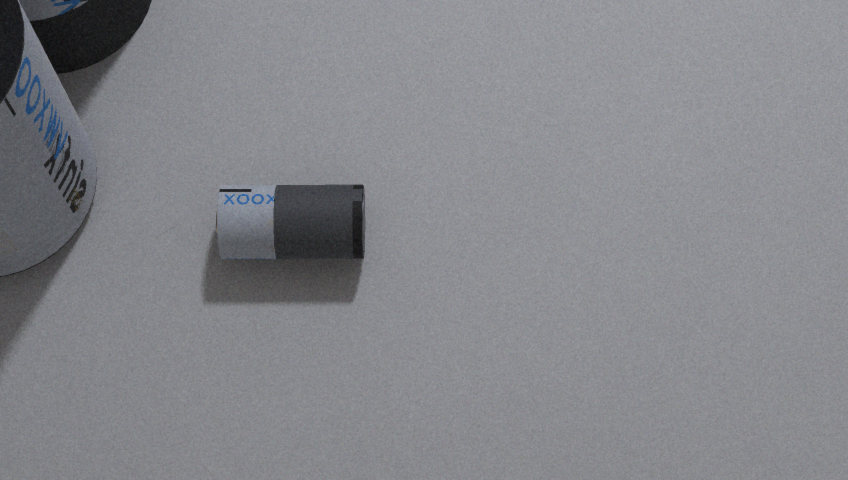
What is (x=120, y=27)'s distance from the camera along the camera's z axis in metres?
0.51

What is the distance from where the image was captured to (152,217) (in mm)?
500

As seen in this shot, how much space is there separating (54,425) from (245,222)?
0.10 m

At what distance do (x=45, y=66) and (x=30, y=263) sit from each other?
0.08m

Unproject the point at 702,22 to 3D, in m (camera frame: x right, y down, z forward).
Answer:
(0.106, -0.083, 0.530)

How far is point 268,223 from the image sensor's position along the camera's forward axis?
18.62 inches

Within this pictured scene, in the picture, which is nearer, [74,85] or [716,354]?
[716,354]

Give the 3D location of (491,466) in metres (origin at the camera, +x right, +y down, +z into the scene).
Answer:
(0.023, 0.077, 0.470)

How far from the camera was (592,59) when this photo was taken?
524mm

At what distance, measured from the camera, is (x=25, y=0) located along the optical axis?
47.0cm

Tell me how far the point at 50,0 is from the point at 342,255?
0.434 feet

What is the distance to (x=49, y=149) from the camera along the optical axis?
443 millimetres

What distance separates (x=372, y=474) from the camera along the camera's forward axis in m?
0.47

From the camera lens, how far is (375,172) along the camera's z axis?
19.96 inches

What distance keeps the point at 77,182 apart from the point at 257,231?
6.4 centimetres

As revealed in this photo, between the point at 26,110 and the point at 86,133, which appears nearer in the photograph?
the point at 26,110

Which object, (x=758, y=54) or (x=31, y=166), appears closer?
(x=31, y=166)

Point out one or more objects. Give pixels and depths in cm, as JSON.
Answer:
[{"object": "battery", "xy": [291, 221], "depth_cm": 47.3}]
